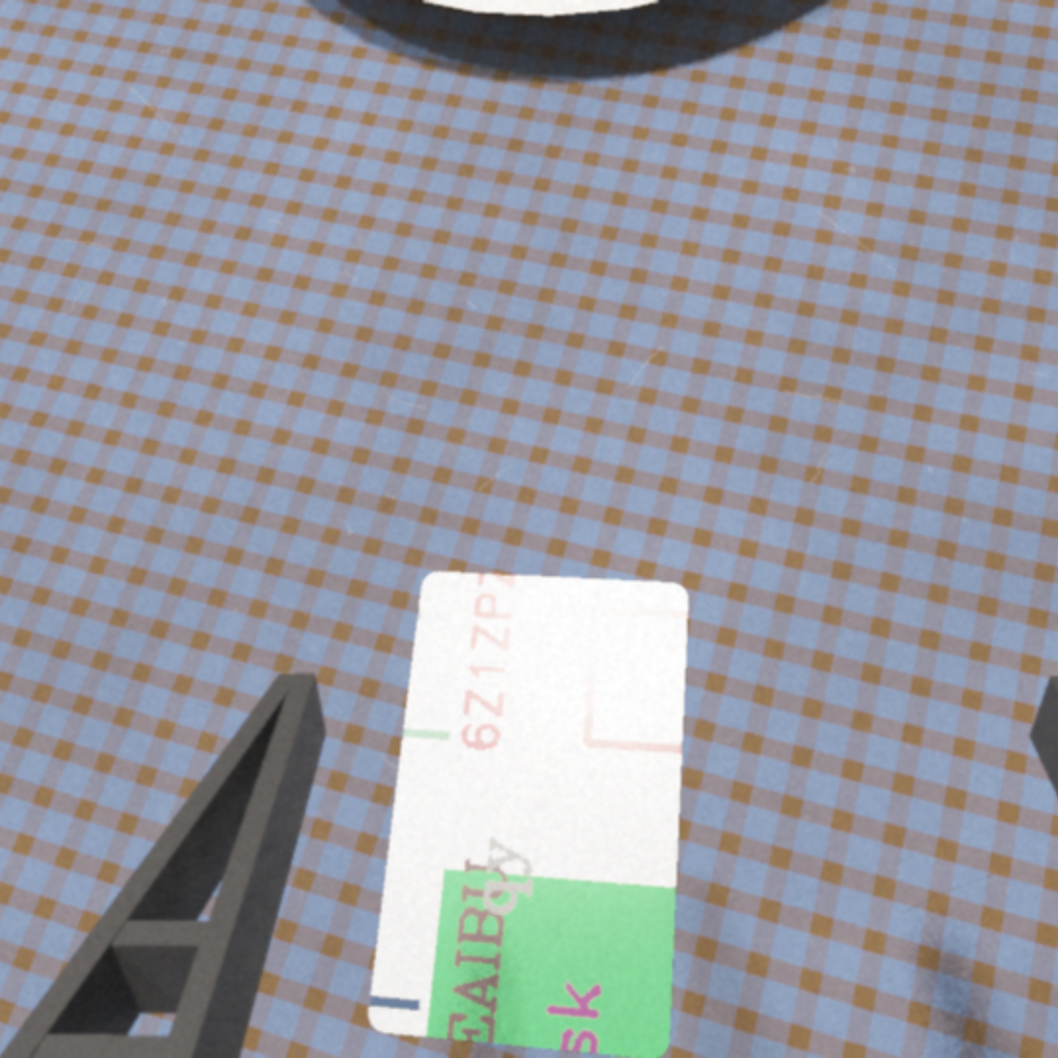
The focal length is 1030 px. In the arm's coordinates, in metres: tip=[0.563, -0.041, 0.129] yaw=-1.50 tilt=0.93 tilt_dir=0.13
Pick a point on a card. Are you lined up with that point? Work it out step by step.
Card: pixel (537, 817)
Spot straight below the gripper: (671, 789)
Error right in the image ≈ -0.025 m
Error up in the image ≈ -0.005 m
Image right, in the arm's axes = (cos(yaw), sin(yaw)) = (cos(-1.50), sin(-1.50)) = (0.071, -0.997)
Image up, in the arm's axes = (-sin(yaw), cos(yaw)) = (0.997, 0.071)
Move = error right · image right + error up · image up = -0.025 · (0.071, -0.997) + (-0.005) · (0.997, 0.071) = (-0.007, 0.025) m
Goal = tip + move = (0.563, -0.041) + (-0.007, 0.025) = (0.556, -0.016) m
Distance to move = √((-0.007)² + 0.025²) = 0.026 m
Lined up (within 0.02 m)? 0.026 ≥ 0.02, so no
